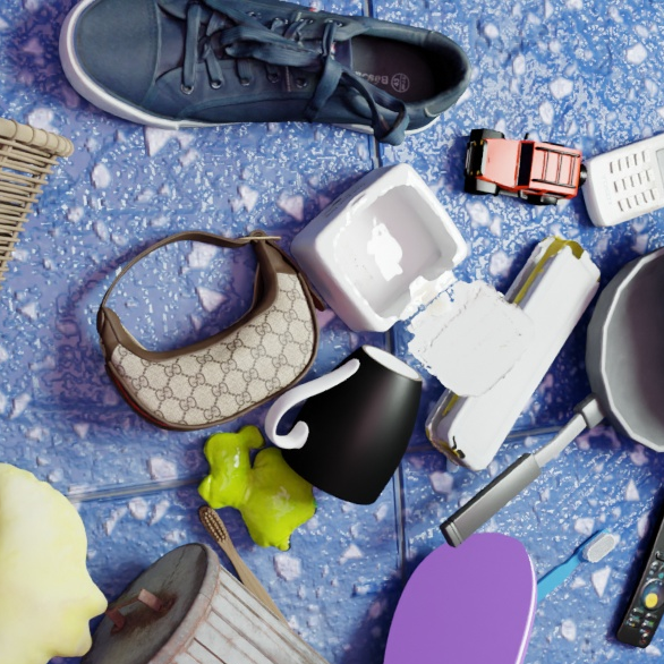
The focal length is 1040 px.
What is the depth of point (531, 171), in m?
0.815
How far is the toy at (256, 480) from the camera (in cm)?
79.3
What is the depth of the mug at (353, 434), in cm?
76.5
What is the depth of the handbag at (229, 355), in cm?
75.6
